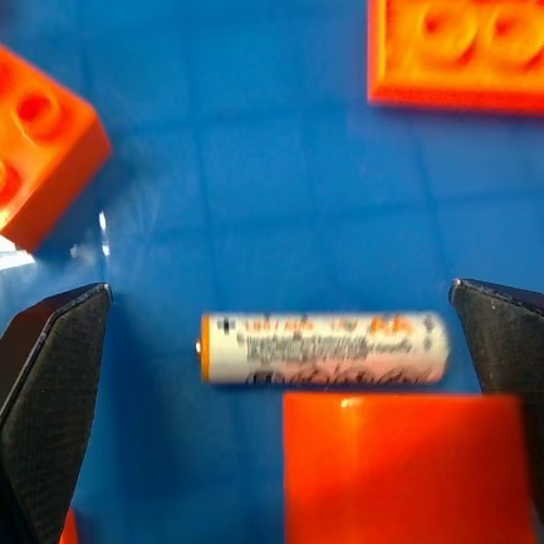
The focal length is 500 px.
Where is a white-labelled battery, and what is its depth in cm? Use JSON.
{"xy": [400, 347], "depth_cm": 9.6}
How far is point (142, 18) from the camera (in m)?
0.125
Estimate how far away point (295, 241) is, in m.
0.112
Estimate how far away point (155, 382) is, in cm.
10.5
